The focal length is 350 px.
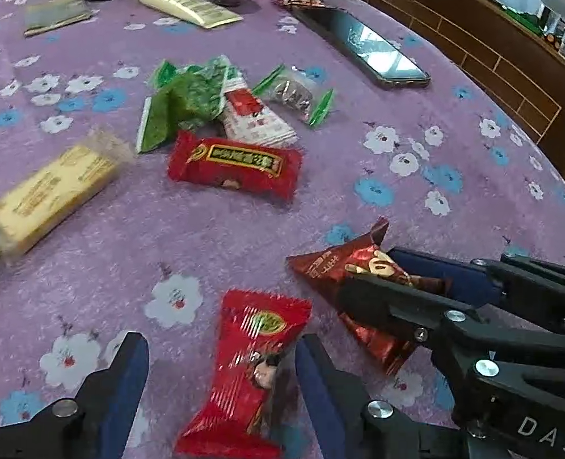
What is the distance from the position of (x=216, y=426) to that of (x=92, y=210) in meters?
0.118

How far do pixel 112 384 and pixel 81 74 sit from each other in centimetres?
24.2

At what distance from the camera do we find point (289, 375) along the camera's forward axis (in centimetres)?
13.0

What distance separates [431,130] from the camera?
0.262 m

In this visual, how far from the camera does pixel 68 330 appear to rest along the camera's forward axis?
118 millimetres

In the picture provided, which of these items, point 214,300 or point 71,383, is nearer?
point 71,383

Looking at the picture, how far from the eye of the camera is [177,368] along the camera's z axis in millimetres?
121

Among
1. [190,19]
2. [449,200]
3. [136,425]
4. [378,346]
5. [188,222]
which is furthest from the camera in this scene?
[190,19]

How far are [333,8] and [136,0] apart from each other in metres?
0.244

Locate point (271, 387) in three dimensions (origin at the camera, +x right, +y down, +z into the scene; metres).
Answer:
(-0.002, 0.053, 0.108)

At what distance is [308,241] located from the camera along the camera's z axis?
17.1 cm

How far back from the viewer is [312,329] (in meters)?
0.143

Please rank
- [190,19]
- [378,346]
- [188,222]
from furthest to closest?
[190,19] → [188,222] → [378,346]

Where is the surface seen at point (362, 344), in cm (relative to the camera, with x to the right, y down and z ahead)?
(3.6, 4.9, 14.4)

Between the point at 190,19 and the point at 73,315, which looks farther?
the point at 190,19

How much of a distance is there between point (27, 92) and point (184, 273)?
7.91 inches

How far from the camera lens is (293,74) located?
0.744 feet

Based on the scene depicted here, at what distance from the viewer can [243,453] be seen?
0.328 feet

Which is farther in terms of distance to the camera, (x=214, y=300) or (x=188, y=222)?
(x=188, y=222)

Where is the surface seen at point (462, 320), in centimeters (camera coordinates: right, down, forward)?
(5.6, 2.6, 9.4)

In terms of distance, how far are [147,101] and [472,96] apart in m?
0.313

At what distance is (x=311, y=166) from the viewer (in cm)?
20.3

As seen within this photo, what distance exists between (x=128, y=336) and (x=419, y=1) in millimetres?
1092
